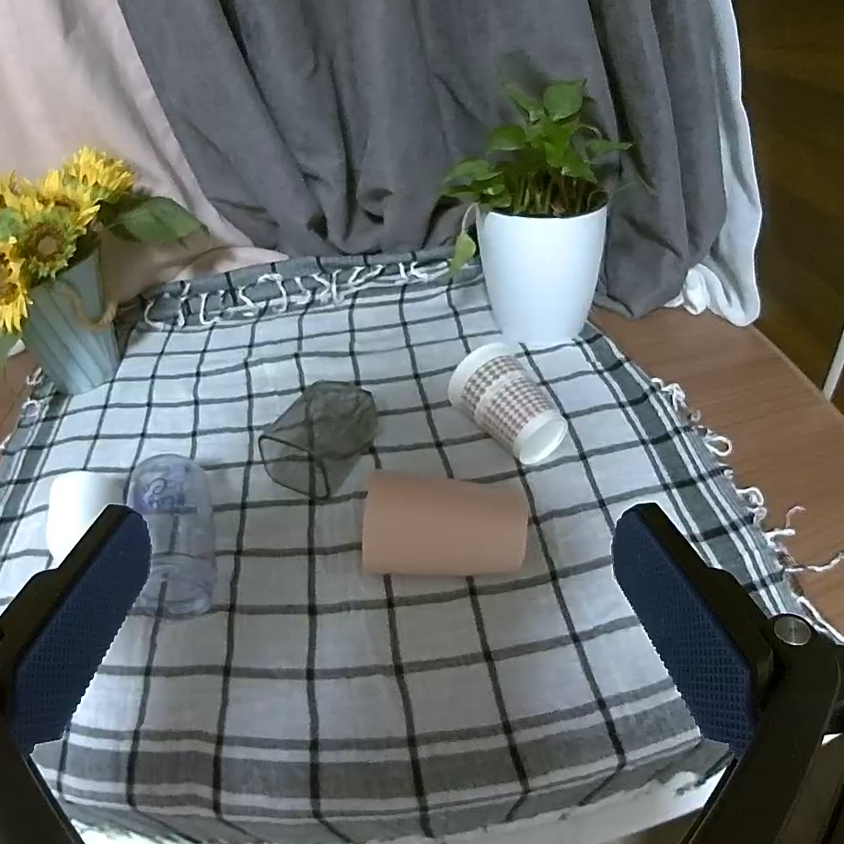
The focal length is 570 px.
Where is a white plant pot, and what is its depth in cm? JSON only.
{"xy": [543, 264], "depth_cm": 53.3}
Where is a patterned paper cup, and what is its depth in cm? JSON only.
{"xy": [491, 388], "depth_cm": 46.0}
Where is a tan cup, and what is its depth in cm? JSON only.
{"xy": [420, 526], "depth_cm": 34.8}
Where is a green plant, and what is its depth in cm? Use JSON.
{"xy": [537, 168], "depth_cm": 52.7}
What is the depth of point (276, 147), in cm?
62.9
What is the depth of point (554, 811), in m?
0.248
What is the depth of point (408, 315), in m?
0.681
